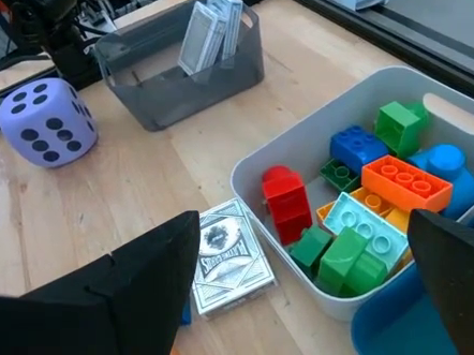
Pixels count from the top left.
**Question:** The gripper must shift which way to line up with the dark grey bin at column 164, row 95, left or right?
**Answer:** From what I can see, left.

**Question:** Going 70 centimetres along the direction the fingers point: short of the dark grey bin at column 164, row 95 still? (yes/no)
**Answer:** No

